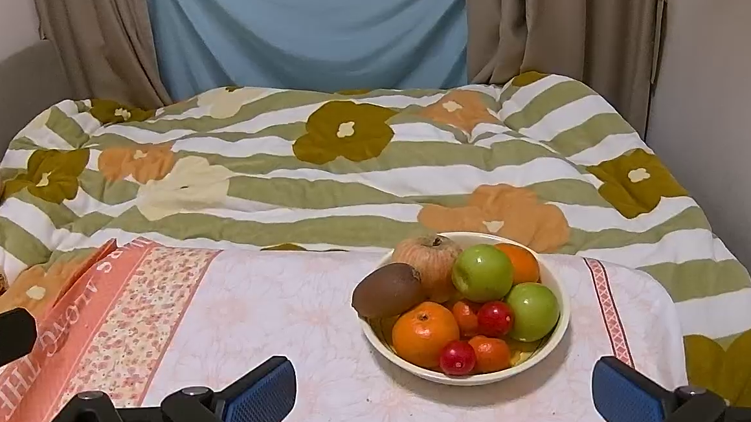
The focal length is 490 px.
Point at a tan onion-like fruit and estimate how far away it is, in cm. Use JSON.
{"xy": [431, 254], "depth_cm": 44.3}
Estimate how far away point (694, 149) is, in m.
1.224
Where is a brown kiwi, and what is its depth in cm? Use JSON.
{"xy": [392, 288], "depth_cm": 40.6}
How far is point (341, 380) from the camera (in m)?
0.411
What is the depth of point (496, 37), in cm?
132.2
